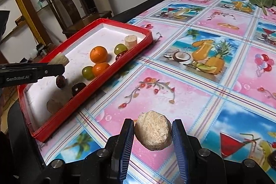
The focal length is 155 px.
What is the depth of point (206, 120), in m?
0.184
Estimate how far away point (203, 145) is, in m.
0.163
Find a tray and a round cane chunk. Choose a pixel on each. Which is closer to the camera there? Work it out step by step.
Tray: at (87, 92), depth: about 23.5 cm
Round cane chunk: at (153, 134), depth: about 11.8 cm
Compare the depths: 11.8 < 23.5
Closer to the camera: round cane chunk
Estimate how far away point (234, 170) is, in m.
0.064
